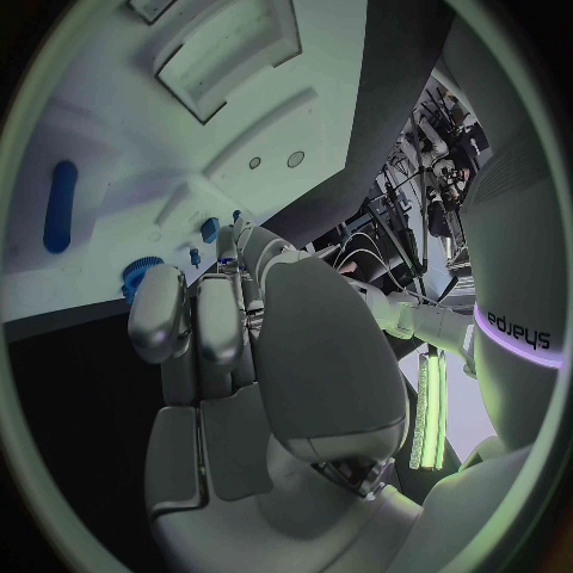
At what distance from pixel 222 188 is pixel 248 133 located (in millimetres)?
55

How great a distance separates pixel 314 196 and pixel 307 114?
0.620 ft

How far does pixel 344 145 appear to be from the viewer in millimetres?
181

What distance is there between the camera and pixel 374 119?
15.2 cm

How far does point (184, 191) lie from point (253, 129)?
76mm

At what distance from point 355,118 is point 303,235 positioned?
1.270 ft

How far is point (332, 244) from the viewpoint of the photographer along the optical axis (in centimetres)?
163.6

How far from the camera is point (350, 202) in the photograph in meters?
0.45

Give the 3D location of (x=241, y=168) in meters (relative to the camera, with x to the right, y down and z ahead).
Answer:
(-0.039, -0.090, 0.136)

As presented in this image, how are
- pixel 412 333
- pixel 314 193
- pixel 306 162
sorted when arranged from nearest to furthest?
pixel 306 162, pixel 314 193, pixel 412 333

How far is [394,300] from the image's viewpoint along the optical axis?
399 millimetres

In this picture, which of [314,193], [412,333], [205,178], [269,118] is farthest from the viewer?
[412,333]

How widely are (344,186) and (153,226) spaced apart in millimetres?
359

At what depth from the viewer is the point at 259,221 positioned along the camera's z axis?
26.5 cm

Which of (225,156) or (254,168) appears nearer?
(225,156)

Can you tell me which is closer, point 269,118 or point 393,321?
point 269,118

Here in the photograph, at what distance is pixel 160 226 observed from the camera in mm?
137

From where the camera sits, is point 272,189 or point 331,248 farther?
point 331,248

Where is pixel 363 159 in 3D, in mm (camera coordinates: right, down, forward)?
(152, -189, 243)

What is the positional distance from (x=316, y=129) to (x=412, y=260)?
73.0cm

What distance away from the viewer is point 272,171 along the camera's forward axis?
0.533 feet

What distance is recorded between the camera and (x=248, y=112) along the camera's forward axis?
0.09m

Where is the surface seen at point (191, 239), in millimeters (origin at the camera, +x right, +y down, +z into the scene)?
(-121, -49, 191)
